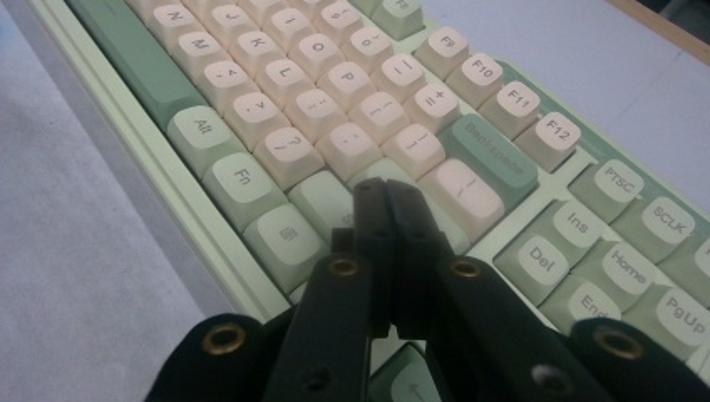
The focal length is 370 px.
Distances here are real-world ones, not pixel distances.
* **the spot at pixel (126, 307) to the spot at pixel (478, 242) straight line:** 112 millimeters.
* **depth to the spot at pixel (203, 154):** 113 millimeters.
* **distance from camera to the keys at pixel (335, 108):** 129 millimeters.
